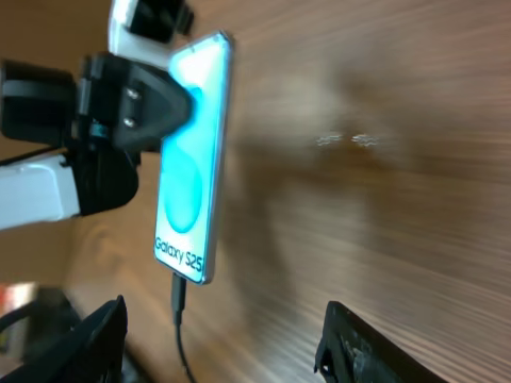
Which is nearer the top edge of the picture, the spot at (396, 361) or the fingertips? The fingertips are nearer the top of the picture than the spot at (396, 361).
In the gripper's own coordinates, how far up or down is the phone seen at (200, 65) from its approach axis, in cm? Move the gripper 5.4 cm up.
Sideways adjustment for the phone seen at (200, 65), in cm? Looks like 1.5 cm left.
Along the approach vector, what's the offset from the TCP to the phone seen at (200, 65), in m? About 0.143 m along the axis.
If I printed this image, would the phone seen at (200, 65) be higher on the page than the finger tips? Yes.
